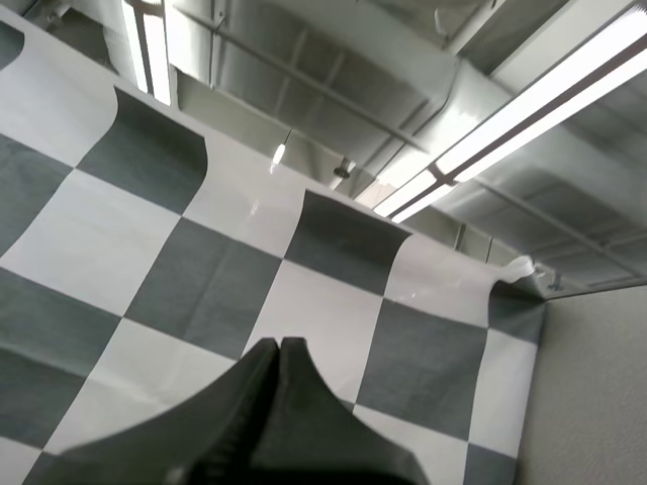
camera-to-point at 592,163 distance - 7 ft
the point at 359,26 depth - 7 ft
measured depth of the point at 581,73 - 4 ft
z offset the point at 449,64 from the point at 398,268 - 5 ft
